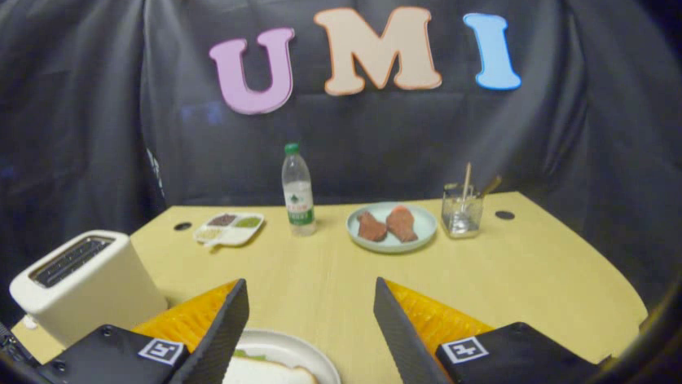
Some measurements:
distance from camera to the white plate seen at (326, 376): 0.242 meters
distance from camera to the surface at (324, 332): 0.342 meters
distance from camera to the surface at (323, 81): 0.772 meters
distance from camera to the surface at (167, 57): 0.721 meters
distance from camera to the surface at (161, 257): 0.520 meters
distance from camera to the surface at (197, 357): 0.063 meters
